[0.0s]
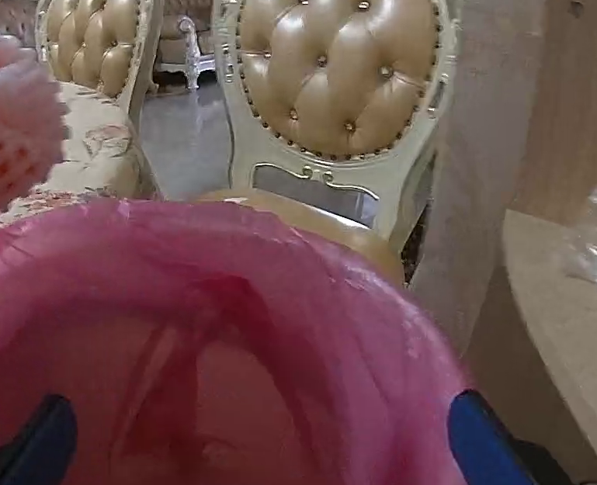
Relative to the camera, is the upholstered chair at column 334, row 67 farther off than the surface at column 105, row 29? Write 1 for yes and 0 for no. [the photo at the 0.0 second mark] 0
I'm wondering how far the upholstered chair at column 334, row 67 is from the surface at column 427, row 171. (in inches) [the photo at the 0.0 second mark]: 9.9 in
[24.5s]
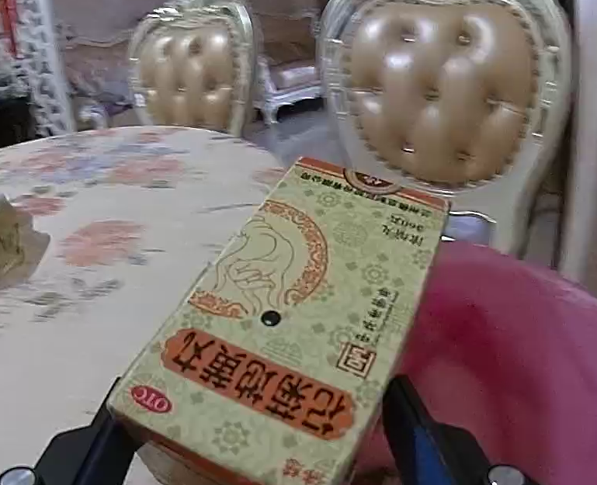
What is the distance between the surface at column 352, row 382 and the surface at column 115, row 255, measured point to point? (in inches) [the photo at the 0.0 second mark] 5.8 in
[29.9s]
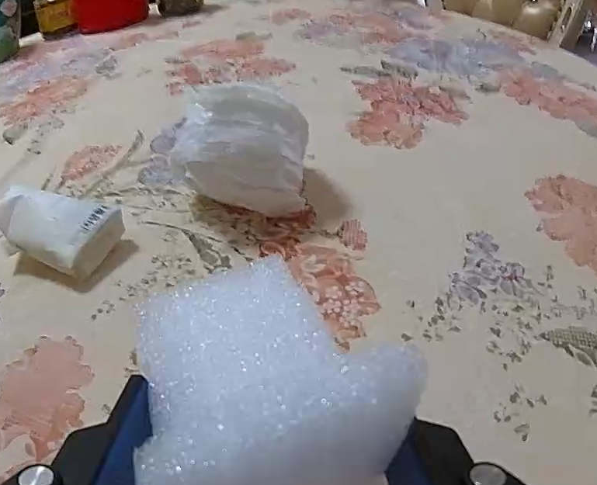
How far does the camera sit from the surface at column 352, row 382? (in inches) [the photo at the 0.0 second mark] 10.1 in
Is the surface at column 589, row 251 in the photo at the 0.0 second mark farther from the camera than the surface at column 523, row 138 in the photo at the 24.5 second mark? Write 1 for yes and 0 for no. 0
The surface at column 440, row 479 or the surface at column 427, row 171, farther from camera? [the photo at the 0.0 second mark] The surface at column 427, row 171
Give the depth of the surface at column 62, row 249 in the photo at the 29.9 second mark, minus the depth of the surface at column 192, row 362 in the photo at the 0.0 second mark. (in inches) -3.1 in
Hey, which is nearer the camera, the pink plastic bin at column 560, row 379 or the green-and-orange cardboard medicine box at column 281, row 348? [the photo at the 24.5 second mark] The green-and-orange cardboard medicine box
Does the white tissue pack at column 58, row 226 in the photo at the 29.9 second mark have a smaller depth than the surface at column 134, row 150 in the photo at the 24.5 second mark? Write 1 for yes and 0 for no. 1
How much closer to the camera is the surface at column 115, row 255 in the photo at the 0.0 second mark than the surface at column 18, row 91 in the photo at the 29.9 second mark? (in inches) 11.2 in
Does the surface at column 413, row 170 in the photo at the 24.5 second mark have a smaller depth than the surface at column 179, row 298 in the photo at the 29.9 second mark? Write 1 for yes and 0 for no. 0
